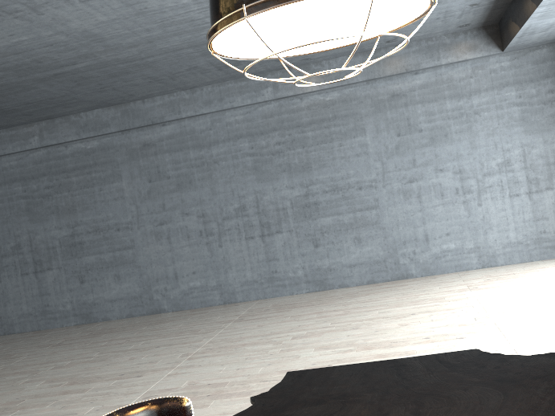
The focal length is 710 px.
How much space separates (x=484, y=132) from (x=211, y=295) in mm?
6066

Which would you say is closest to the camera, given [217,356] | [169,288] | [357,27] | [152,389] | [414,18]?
[414,18]

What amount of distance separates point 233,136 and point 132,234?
2.91 meters

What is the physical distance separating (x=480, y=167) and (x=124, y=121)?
695 centimetres

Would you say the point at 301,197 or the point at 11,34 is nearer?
the point at 11,34

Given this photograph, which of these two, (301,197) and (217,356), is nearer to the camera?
(217,356)

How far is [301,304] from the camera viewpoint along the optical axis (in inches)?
490

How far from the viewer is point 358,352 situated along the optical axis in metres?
7.91

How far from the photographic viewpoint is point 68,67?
10652mm

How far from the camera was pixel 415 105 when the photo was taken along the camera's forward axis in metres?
13.6

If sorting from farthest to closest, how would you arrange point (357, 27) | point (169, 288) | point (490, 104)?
point (169, 288) > point (490, 104) > point (357, 27)

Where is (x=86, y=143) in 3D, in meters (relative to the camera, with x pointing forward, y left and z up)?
(14.63, 3.96, 1.34)

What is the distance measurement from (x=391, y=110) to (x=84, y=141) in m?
6.23

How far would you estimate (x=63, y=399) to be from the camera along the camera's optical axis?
25.6 feet

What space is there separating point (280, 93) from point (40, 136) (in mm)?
5094

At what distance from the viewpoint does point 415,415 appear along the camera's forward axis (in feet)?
8.11

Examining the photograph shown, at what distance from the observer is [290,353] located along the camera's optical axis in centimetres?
839

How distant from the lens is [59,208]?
48.4ft

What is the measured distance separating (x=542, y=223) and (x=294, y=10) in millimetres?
12010

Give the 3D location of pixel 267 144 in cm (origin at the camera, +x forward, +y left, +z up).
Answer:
(1401, 19, 123)

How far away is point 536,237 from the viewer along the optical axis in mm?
13262

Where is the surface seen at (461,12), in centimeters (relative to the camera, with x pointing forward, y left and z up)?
(1176, -293, 312)

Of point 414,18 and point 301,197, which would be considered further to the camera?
point 301,197
